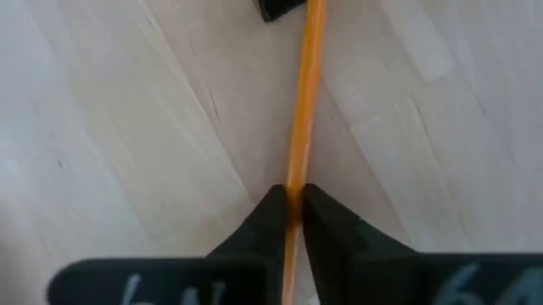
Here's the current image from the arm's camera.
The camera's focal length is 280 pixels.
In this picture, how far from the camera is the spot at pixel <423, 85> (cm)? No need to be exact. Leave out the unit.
9

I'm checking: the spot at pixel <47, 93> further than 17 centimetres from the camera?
no

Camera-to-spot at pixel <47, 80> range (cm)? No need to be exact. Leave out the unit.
10

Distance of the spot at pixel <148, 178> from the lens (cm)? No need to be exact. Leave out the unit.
10

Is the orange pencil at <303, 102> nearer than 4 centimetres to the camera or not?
no

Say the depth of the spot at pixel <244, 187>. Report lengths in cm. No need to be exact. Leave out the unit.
10

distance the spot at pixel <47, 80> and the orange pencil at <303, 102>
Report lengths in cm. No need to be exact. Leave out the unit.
10

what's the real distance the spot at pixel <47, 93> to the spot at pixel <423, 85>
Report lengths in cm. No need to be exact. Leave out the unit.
14

